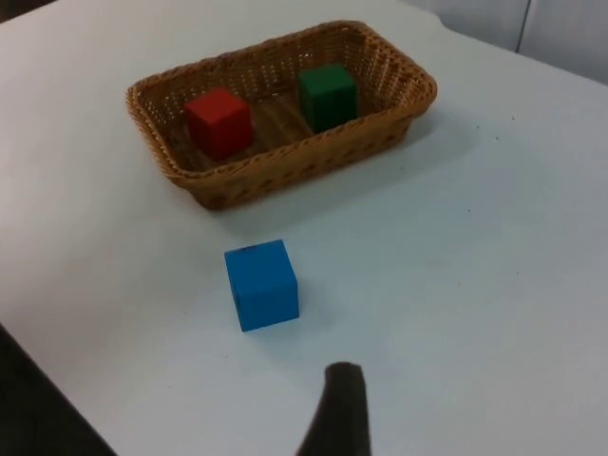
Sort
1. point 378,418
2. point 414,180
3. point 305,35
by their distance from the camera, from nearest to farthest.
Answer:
1. point 378,418
2. point 414,180
3. point 305,35

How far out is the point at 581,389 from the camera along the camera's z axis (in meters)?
0.43

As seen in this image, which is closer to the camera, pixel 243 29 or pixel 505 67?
pixel 505 67

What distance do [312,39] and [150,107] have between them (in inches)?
8.11

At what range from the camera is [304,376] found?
0.45m

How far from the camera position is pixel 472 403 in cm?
43.0

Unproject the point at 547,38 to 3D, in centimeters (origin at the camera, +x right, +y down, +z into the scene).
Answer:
(31.5, -26.6, 75.3)

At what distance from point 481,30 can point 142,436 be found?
2.255ft

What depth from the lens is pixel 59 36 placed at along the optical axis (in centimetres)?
83.0

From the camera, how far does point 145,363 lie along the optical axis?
46.4 centimetres

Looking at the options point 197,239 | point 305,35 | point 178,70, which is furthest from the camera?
point 305,35

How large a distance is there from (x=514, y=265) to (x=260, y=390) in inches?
9.85

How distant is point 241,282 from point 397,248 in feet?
0.53

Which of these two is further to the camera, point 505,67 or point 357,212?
point 505,67

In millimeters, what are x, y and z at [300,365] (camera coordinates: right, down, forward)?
(-2, 95, 457)

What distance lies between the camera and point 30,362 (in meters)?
0.47

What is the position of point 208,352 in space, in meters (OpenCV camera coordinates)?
(-0.076, 0.088, 0.468)

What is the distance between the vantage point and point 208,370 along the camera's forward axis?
0.46 metres

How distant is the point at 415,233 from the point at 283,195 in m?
0.14

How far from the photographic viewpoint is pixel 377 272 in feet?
1.70

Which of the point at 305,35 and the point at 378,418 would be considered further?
the point at 305,35

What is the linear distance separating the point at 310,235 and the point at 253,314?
0.12m

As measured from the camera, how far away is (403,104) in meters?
0.64
